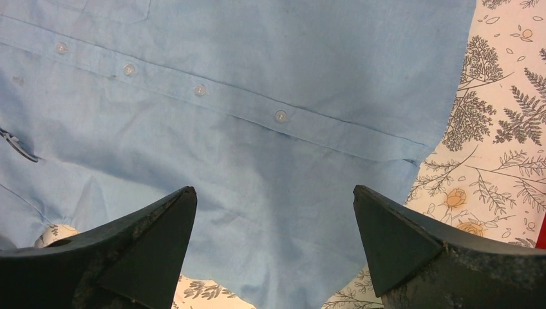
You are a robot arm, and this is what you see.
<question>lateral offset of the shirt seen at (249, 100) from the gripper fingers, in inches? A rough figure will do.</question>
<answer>About 1 inch to the left, I think.</answer>
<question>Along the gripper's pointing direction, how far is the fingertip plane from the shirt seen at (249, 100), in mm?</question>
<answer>Something like 149 millimetres.</answer>
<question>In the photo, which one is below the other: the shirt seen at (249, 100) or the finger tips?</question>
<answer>In the photo, the finger tips are below the shirt seen at (249, 100).</answer>
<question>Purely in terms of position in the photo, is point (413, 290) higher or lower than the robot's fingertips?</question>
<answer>Point (413, 290) is lower in the photo.</answer>
